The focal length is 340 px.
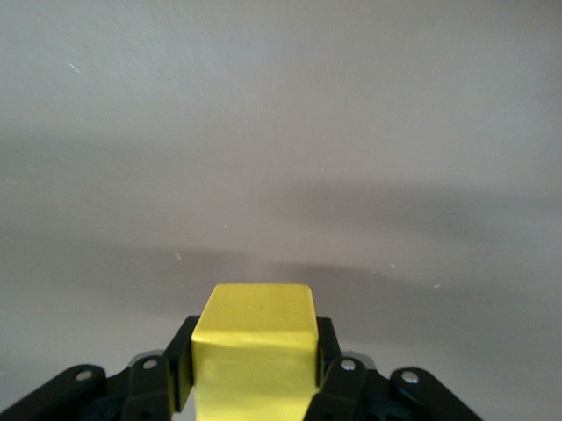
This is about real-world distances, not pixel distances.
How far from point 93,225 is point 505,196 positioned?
294mm

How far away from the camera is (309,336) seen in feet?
0.44

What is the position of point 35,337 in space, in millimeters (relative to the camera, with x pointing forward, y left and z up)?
(277, 204, -103)

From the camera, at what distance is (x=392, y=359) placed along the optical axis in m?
0.27

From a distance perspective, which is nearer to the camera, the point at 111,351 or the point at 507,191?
the point at 507,191

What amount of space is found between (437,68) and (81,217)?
0.872ft

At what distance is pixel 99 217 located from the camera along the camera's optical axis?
9.74 inches

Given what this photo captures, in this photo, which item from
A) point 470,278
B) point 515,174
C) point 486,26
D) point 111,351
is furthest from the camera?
point 111,351

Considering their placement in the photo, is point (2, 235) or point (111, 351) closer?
point (2, 235)

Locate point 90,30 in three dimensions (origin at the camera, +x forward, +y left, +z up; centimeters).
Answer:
(21.5, 12.3, 11.6)

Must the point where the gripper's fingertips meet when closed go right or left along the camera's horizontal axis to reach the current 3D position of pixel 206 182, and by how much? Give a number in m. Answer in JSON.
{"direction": "left", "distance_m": 0.043}

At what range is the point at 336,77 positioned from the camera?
216mm

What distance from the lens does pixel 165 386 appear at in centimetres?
10.6

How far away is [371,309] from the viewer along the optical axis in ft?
0.84

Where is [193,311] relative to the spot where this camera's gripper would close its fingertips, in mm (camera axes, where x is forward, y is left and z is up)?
(101, 59, -18)

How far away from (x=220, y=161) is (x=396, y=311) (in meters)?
0.17

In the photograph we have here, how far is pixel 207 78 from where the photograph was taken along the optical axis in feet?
0.72

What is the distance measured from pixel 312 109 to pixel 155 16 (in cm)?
11.4

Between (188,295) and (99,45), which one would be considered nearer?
(99,45)

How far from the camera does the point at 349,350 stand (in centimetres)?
26.8

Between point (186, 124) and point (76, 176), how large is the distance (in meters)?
0.09

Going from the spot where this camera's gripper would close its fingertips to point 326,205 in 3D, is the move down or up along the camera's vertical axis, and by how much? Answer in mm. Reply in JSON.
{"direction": "up", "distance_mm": 64}

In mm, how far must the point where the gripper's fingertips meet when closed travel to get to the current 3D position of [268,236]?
92

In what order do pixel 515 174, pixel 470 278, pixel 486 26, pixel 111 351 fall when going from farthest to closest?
pixel 111 351 > pixel 470 278 > pixel 515 174 > pixel 486 26

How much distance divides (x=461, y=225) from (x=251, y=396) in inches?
7.15

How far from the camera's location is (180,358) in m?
0.13

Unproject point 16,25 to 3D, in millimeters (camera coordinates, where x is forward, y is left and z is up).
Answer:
(216, 171, 119)
